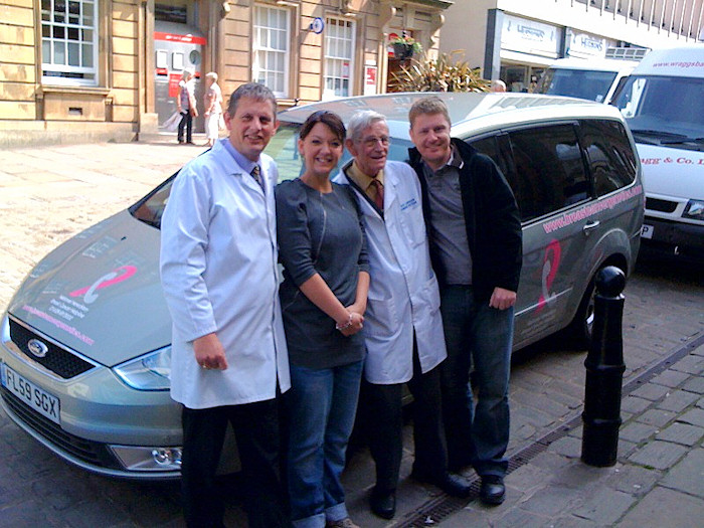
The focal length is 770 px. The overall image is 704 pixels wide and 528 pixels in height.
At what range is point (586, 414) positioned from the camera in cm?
409

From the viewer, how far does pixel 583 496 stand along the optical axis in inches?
150

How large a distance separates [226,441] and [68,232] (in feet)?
19.6

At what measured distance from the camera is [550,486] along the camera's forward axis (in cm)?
390

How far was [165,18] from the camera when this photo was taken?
700 inches

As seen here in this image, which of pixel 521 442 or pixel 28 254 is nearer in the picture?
pixel 521 442

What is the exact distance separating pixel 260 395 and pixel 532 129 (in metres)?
2.69

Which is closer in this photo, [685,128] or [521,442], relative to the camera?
[521,442]

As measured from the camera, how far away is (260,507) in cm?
305

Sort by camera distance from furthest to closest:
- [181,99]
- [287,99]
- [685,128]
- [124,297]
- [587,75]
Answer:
[287,99], [181,99], [587,75], [685,128], [124,297]

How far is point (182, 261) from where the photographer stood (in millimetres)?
2715

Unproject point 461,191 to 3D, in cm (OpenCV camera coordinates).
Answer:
(49, -33, 345)

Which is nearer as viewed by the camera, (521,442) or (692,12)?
(521,442)

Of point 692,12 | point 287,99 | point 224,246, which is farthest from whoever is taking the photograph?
point 692,12

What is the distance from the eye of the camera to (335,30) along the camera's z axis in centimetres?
2150

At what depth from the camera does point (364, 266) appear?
3205 mm

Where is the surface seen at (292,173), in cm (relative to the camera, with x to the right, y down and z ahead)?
(-33, -50, 421)

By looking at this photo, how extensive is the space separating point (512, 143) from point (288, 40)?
16.6 metres

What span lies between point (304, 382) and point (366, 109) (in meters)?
2.06

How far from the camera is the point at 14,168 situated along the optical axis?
41.1 ft

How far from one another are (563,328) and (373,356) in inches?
111

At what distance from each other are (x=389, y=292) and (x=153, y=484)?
1.34m

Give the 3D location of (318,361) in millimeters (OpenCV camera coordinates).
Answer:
(-134, 389, 3068)
